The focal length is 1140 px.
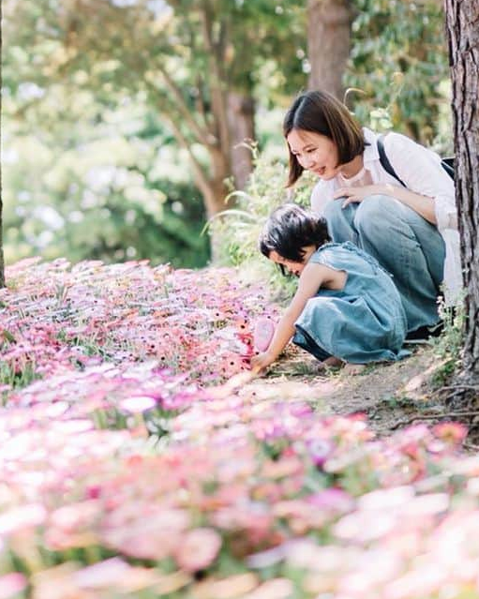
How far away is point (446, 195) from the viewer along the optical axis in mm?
5379

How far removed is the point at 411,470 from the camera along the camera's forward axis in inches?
112

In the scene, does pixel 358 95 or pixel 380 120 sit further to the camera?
pixel 358 95

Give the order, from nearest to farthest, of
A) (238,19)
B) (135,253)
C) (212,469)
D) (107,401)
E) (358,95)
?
(212,469) < (107,401) < (358,95) < (238,19) < (135,253)

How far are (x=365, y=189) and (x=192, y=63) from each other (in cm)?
1288

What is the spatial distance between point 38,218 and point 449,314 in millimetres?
19460

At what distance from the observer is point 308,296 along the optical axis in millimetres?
5011

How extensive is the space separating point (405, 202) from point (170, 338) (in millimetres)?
1325

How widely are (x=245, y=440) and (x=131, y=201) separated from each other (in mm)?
19419

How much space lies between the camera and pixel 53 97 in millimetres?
18079

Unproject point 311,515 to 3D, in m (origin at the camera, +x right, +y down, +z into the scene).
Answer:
(0.15, 0.46, 2.43)

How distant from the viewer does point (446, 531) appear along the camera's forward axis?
88.2 inches

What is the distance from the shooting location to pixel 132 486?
253cm

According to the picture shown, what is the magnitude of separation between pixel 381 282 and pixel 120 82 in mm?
12978

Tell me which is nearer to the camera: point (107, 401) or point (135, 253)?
point (107, 401)

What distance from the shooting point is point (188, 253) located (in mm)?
21913

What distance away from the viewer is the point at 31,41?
51.0 feet

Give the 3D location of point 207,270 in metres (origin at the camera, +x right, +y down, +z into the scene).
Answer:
(-0.25, -0.22, 8.68)

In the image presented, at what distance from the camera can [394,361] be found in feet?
16.3

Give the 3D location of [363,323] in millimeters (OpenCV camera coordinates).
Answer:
(531, 105, 4949)

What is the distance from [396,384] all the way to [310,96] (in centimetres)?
152

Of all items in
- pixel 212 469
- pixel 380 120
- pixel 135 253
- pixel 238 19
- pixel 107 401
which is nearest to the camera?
pixel 212 469

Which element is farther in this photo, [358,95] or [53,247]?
[53,247]
